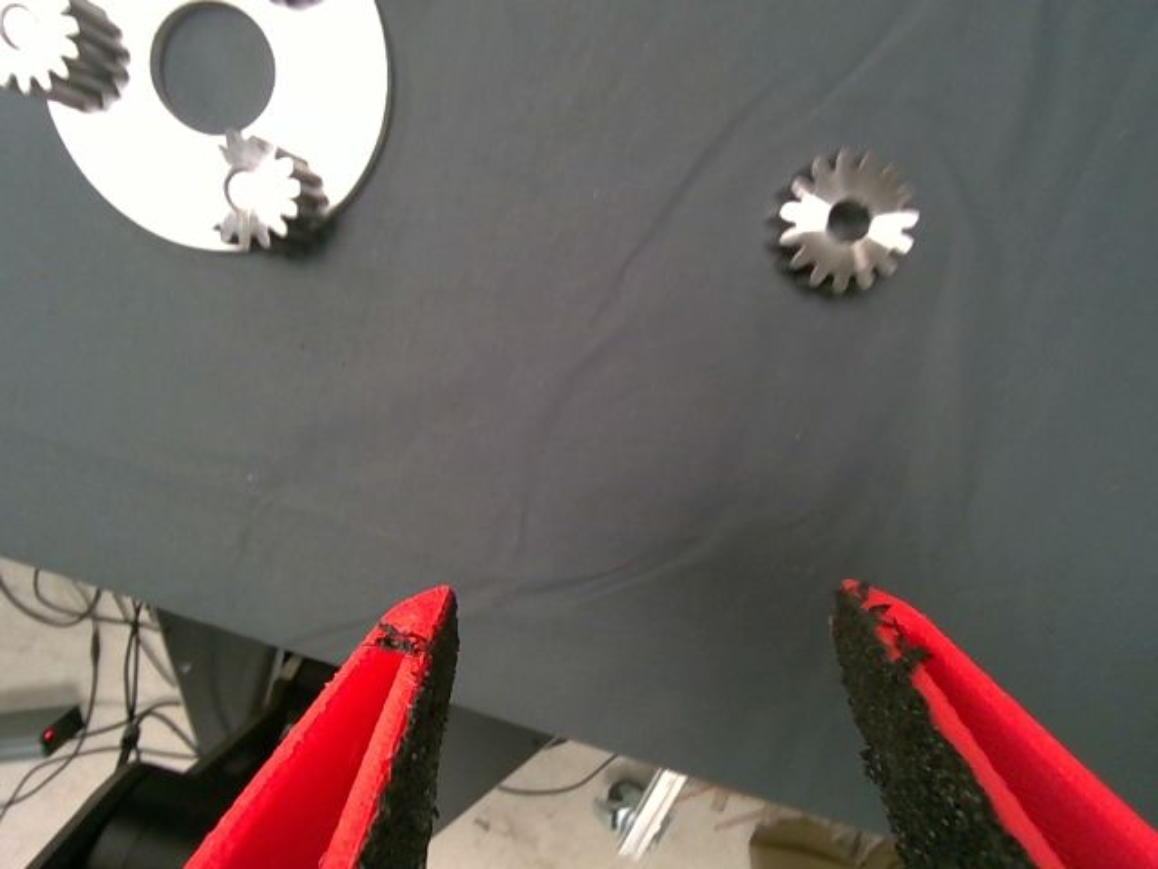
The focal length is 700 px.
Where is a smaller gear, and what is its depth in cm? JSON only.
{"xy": [851, 218], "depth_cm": 29.8}
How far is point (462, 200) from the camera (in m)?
0.29
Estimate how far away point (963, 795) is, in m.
0.06
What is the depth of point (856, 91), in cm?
28.8
